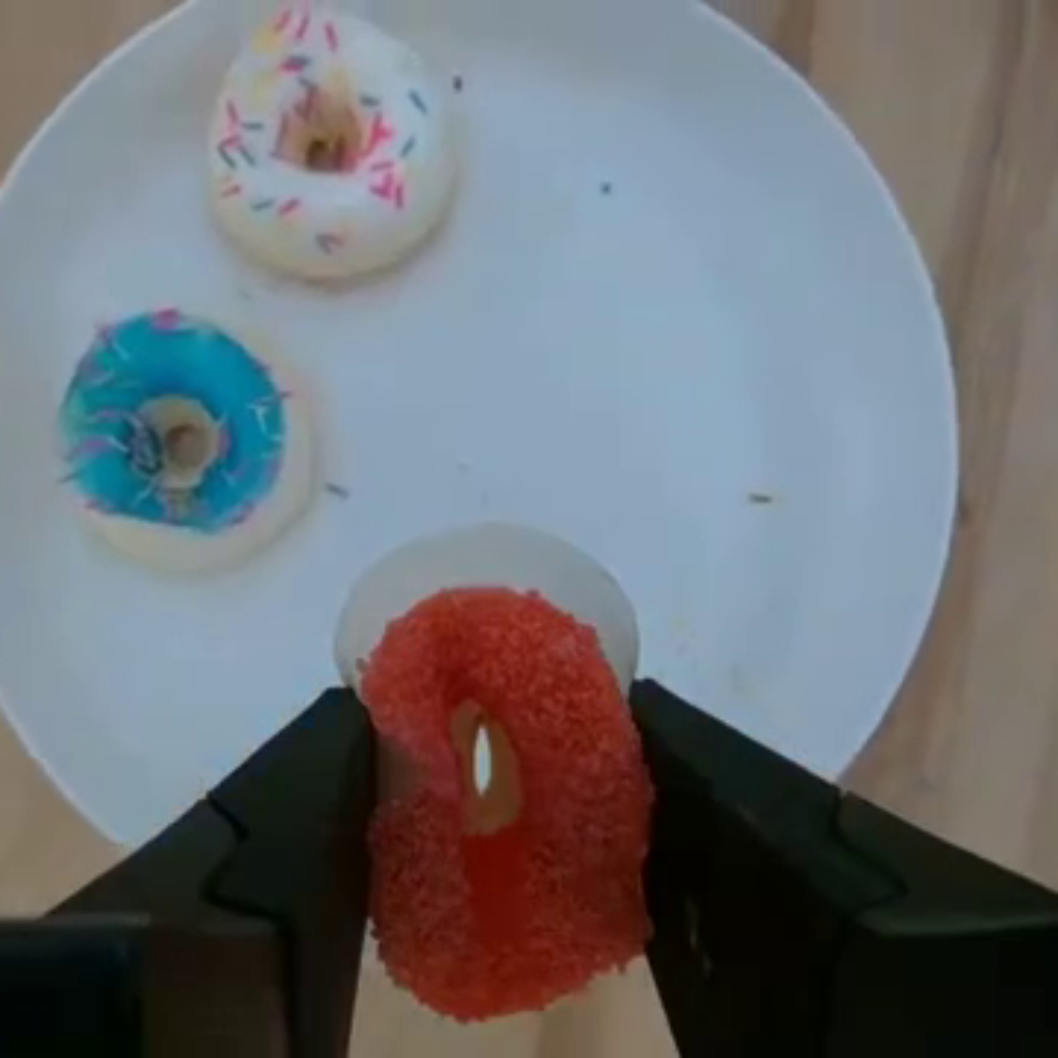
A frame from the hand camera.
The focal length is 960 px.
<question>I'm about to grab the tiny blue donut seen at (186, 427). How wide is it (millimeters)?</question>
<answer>50 millimeters</answer>
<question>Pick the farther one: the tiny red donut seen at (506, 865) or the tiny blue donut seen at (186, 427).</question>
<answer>The tiny blue donut</answer>
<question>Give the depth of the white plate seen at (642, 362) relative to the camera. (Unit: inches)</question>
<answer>8.3 inches</answer>
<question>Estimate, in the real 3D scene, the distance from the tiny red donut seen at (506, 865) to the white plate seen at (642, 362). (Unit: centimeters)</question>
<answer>14.8 centimeters</answer>
